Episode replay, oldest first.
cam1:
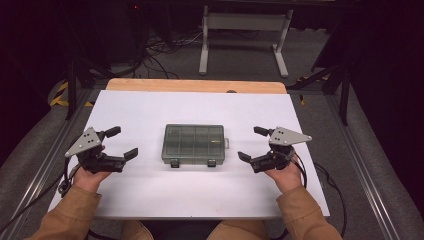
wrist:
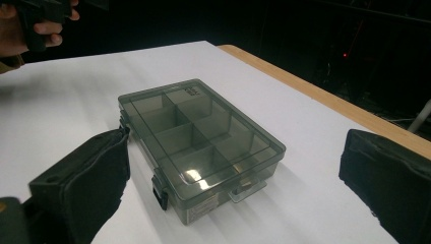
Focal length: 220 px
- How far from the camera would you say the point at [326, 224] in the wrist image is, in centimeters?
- 22.6 centimetres
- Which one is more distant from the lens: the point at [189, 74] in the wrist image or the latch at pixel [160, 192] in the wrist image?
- the point at [189, 74] in the wrist image
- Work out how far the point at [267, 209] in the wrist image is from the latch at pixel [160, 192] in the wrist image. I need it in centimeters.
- 11.5 centimetres
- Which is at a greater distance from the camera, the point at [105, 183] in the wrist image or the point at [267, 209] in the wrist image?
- the point at [267, 209] in the wrist image
